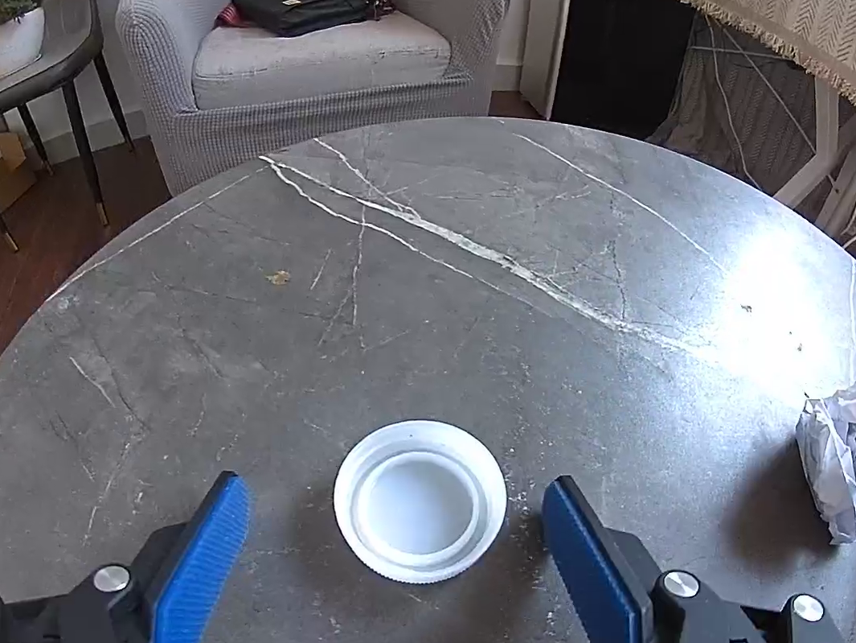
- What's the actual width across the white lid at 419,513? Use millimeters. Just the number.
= 42
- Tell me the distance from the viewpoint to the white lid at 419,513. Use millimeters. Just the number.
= 118
